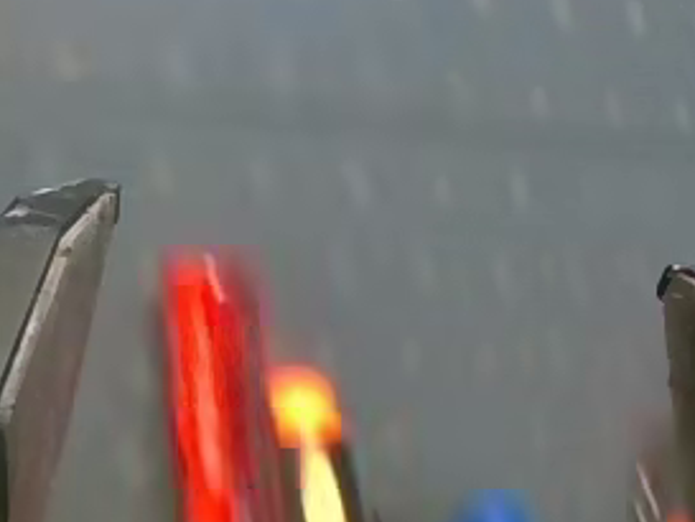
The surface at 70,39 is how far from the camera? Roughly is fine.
20cm

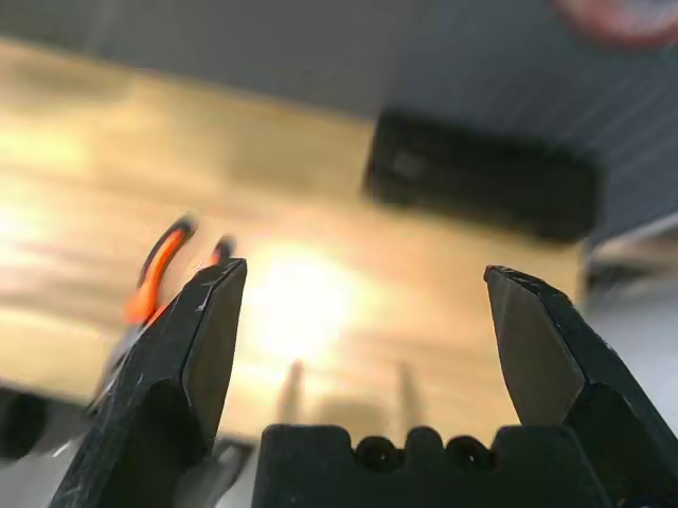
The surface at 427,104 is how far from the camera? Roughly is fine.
35cm

